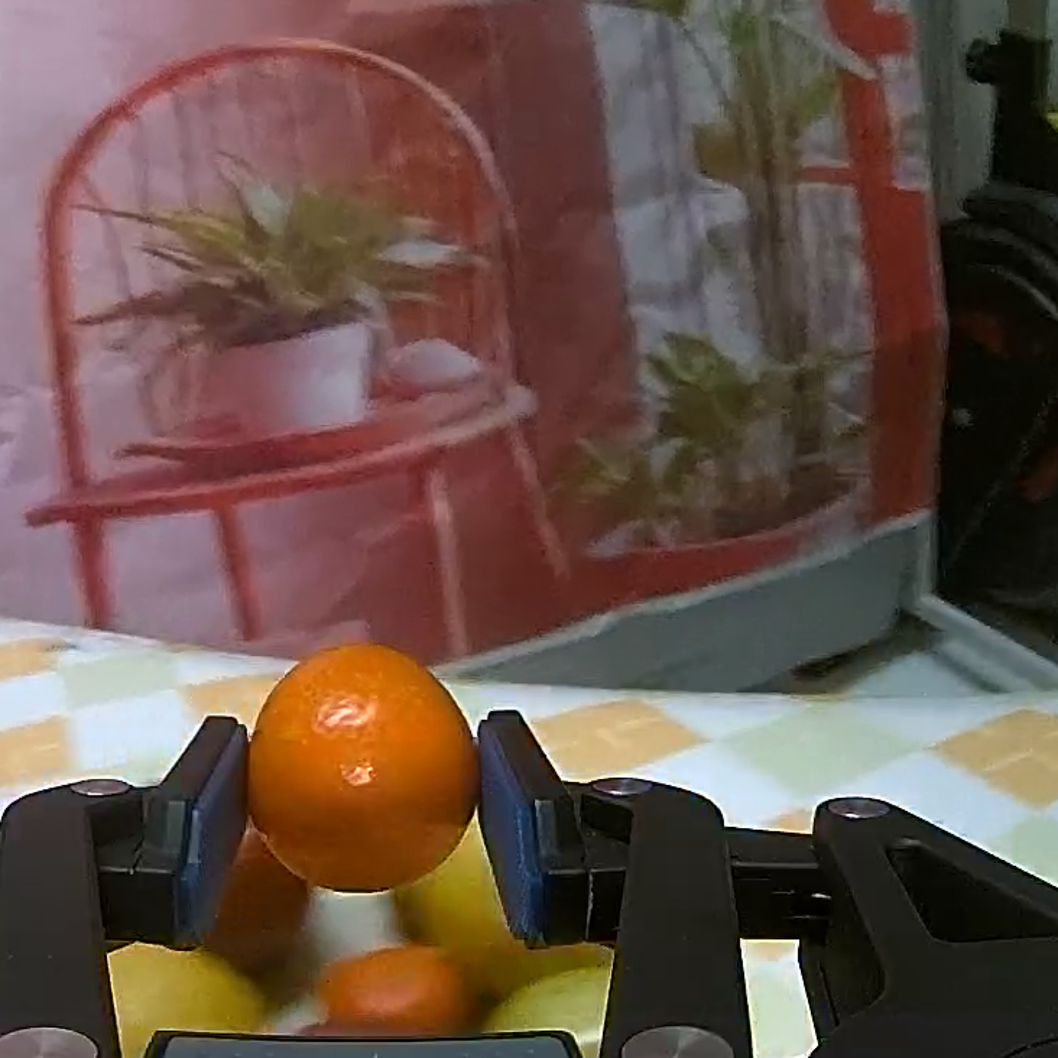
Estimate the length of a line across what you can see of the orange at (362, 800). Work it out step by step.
Actual span ≈ 3.4 cm
Endpoints: (362, 645), (362, 891)
Span in the image = 891 − 645 = 246 px
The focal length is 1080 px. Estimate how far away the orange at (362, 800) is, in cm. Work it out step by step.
Distance from the camera = focal length × actual span / span in the image = 1080 × 3.4 / 246 = 14.9 cm
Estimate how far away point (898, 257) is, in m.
1.054
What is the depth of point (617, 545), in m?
1.067
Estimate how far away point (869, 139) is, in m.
1.011
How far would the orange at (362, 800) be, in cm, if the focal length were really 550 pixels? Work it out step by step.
Distance from the camera = focal length × actual span / span in the image = 550 × 3.4 / 246 = 7.6 cm
